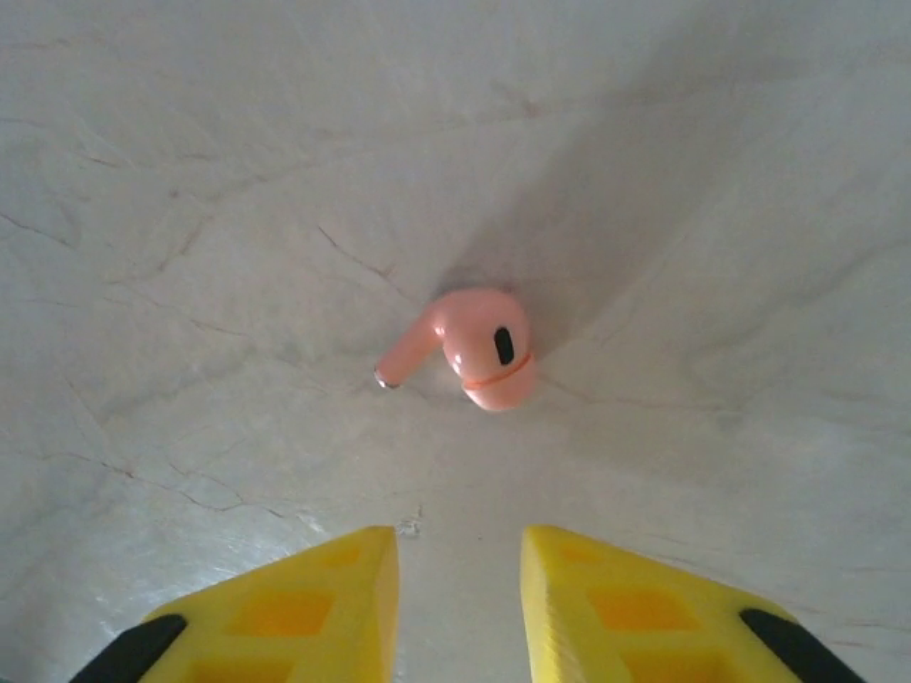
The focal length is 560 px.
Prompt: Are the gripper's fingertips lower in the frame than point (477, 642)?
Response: no

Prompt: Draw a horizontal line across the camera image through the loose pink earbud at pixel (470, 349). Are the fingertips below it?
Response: yes

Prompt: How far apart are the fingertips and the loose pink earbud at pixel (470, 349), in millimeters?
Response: 34

